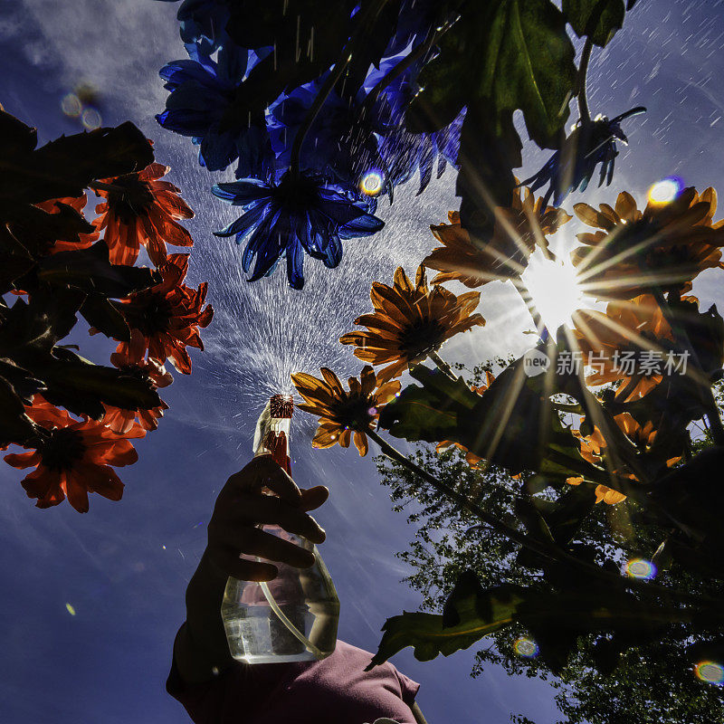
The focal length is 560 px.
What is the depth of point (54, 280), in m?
0.257
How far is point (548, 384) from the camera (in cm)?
28.4
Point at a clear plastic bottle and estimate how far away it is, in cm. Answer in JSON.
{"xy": [293, 590], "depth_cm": 48.0}
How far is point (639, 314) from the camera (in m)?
0.327
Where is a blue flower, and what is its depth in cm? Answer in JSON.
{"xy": [293, 223], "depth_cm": 33.0}
